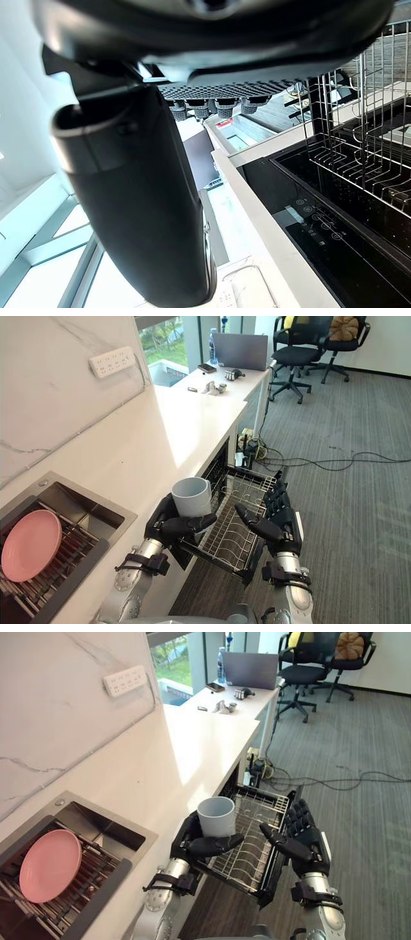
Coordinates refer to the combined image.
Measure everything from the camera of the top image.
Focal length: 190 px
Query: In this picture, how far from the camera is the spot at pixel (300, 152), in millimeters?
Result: The depth is 638 millimeters.
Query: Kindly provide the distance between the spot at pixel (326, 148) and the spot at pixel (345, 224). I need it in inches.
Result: About 12.6 inches.
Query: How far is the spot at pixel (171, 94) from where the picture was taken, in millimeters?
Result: Roughly 85 millimeters.
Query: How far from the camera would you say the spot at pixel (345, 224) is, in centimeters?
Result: It's about 35.0 centimeters away.
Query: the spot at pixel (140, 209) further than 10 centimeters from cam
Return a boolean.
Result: false
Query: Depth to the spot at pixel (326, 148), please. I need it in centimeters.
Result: I'd estimate 60.7 centimeters.
